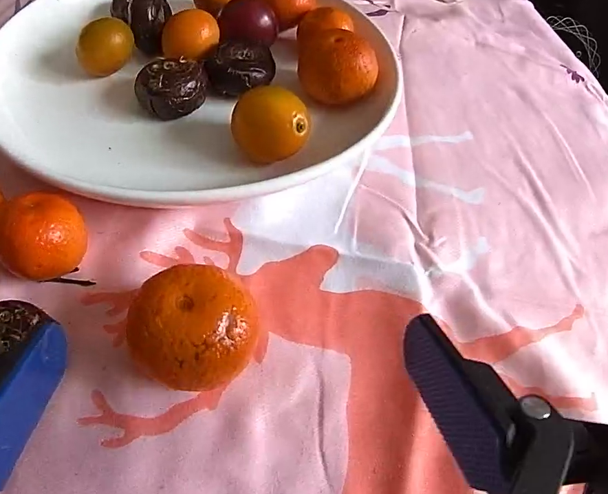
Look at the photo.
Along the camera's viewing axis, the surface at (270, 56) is 0.23 m out.
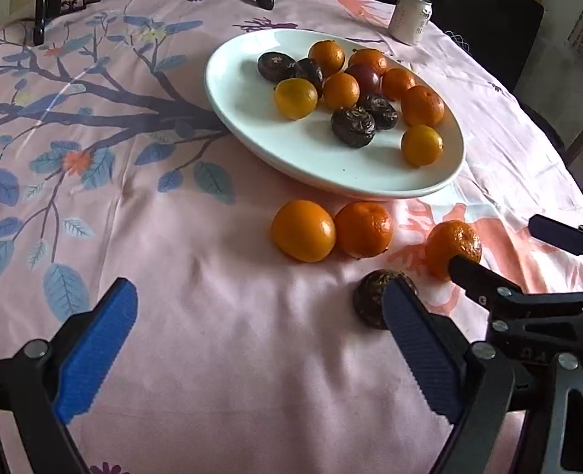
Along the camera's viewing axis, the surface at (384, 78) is 0.33 m out.
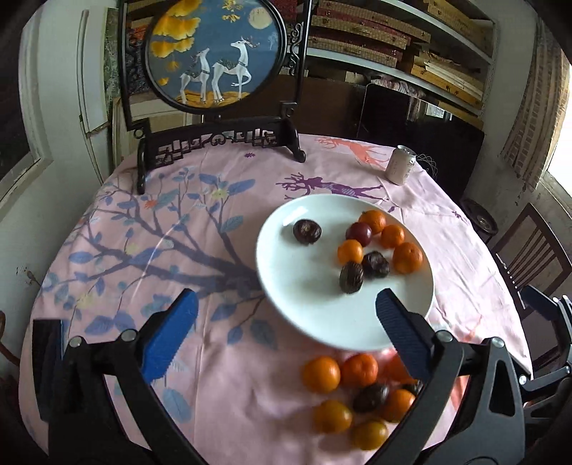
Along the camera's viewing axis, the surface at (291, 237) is 0.32 m out.
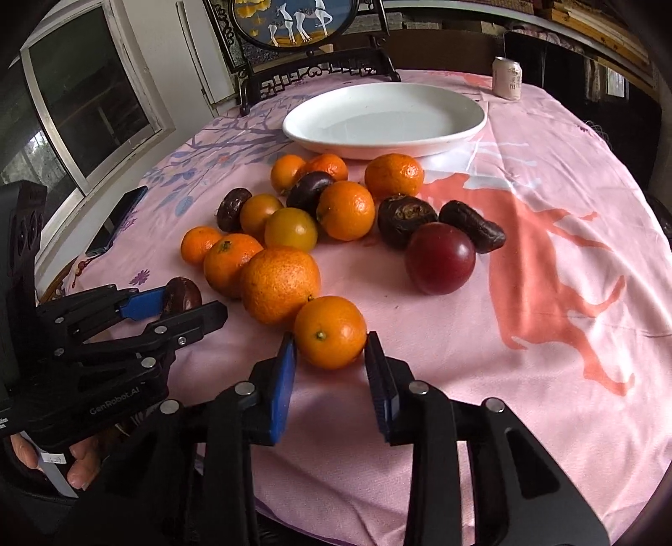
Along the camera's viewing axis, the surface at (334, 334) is 0.10 m out.
